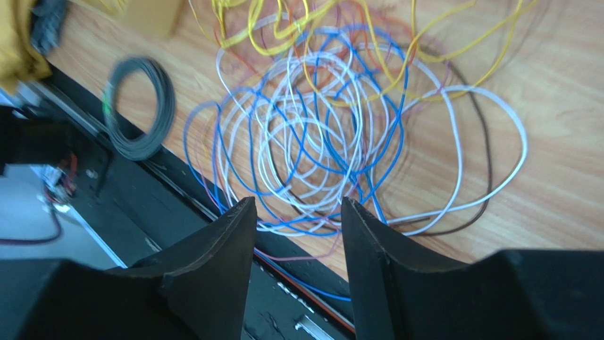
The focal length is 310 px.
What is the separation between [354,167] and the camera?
0.243 m

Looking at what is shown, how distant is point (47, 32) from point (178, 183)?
0.329 metres

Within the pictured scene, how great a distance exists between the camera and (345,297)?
0.825ft

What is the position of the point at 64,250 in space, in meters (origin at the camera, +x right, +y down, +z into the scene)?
(-0.343, 0.120, 0.443)

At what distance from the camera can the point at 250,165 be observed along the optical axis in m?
0.293

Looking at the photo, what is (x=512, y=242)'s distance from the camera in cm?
19.7

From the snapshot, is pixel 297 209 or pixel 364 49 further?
pixel 297 209

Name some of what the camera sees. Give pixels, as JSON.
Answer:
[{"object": "cables", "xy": [312, 135]}, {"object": "dark wire ring", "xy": [135, 148]}]

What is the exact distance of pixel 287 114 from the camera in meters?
0.273

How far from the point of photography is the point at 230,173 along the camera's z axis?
30.5 centimetres

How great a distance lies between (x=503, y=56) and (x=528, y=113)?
41mm

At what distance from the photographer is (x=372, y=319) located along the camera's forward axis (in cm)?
8.4

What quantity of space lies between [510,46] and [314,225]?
0.191m

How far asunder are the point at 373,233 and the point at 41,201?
571 millimetres

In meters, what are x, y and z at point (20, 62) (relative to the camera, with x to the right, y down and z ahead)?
(-0.417, -0.160, 0.452)

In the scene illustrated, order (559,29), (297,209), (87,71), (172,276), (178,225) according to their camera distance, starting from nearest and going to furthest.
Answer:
(172,276)
(559,29)
(297,209)
(178,225)
(87,71)

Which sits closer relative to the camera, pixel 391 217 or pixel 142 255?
pixel 391 217

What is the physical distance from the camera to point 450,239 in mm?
213
